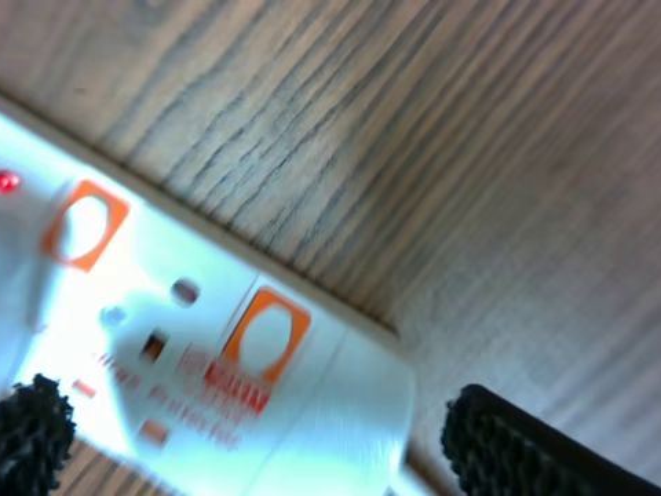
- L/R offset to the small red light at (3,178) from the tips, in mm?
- left 67 mm
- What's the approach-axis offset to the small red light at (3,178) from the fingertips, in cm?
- 3.7 cm
